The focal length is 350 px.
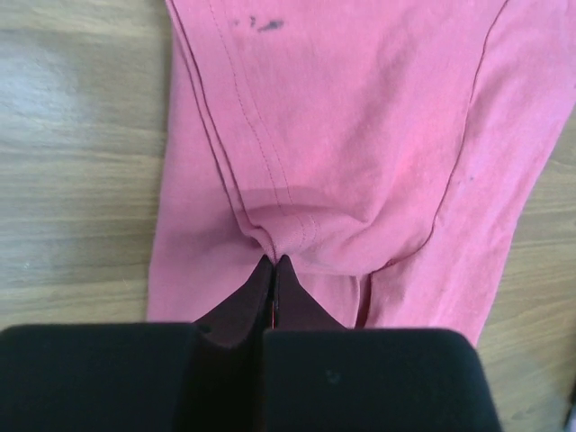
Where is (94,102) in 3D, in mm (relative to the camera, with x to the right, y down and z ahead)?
(-74, -45, 132)

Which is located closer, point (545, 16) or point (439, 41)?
point (439, 41)

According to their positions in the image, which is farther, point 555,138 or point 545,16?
point 555,138

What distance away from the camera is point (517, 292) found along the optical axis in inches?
11.64

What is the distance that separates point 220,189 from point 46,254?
7.5cm

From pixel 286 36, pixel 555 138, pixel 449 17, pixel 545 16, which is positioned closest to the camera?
pixel 286 36

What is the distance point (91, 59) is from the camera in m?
0.128

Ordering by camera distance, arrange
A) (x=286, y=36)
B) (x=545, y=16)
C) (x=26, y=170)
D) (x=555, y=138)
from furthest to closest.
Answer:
(x=555, y=138)
(x=545, y=16)
(x=286, y=36)
(x=26, y=170)

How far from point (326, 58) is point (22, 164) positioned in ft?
0.433

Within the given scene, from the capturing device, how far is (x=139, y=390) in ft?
0.099

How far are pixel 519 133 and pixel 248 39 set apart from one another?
0.182 metres

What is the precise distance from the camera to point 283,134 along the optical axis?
0.164 metres

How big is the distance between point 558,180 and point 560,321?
0.525ft

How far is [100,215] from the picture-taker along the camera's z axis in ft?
0.477

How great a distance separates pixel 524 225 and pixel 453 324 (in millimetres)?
95

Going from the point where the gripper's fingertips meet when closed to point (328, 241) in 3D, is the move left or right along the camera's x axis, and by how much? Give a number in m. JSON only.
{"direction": "right", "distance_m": 0.025}

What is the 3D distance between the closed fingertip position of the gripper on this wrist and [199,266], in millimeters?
41

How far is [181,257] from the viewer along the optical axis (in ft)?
0.532

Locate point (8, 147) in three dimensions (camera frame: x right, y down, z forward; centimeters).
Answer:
(-10.2, -2.7, 12.6)

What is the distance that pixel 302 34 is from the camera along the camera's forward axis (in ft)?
0.504

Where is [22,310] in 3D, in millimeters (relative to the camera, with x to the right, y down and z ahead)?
(-111, 37, 144)

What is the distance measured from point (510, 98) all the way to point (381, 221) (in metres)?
0.114

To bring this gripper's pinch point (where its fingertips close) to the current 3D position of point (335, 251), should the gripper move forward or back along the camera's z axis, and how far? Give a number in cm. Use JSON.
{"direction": "forward", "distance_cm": 3.5}

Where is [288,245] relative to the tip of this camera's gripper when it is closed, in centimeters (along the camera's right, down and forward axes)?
(0.5, -0.5, 1.1)

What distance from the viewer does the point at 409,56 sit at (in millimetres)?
176

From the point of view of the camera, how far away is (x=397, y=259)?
0.701ft

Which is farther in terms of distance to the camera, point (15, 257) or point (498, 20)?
point (498, 20)
